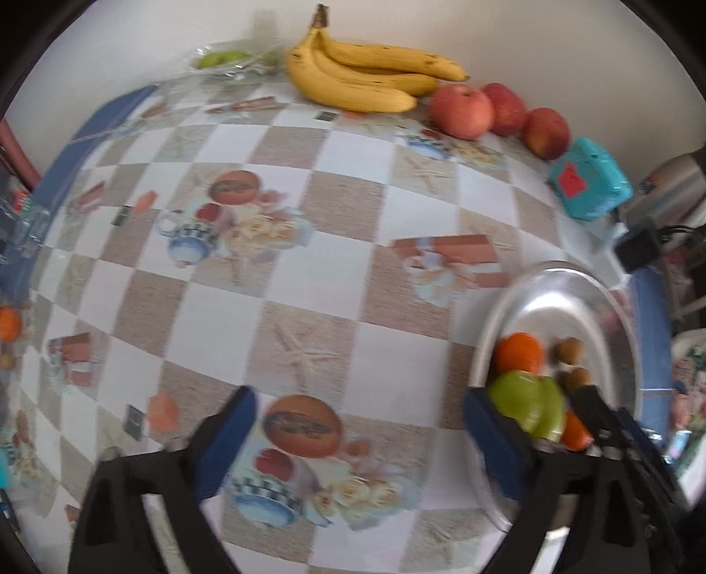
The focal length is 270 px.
Between point 361,122 and point 430,264, the one more in the foreground is point 430,264.
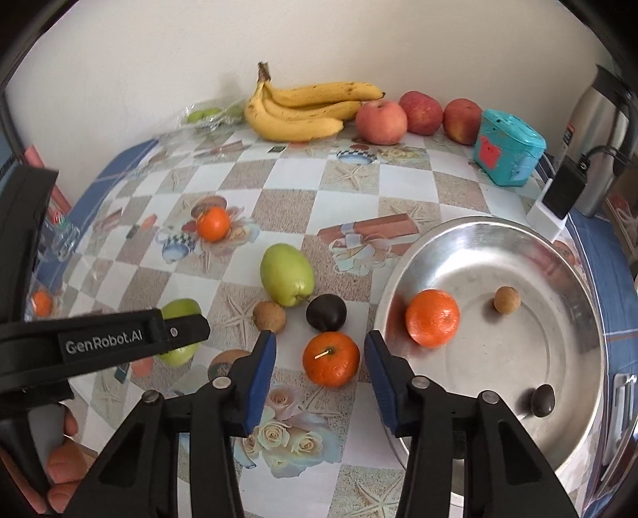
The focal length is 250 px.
Between point 284,159 and point 317,474, the one more in the foreground is point 317,474.
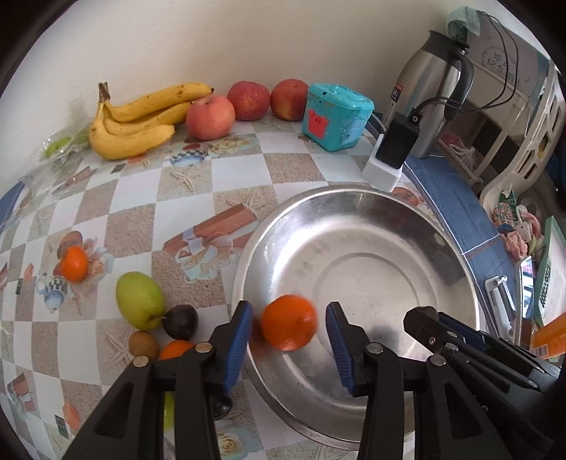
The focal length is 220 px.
Between point 263,146 and point 377,95, the one more in the foreground is point 263,146.
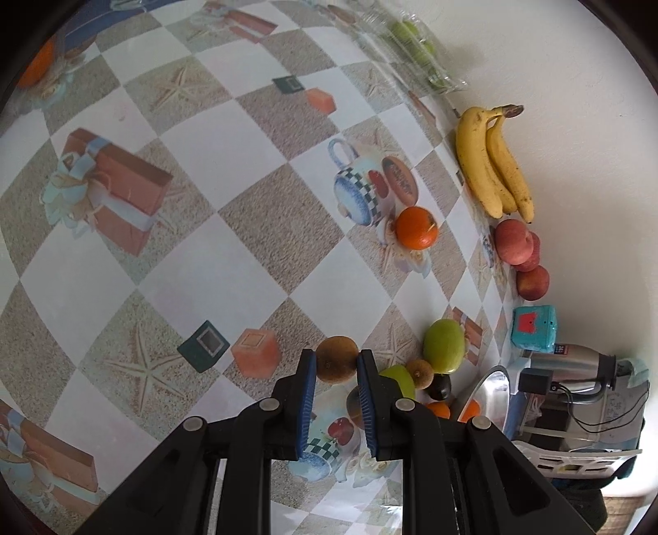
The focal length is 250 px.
Between point 431,296 and point 479,252, the one more in the foreground is point 431,296.
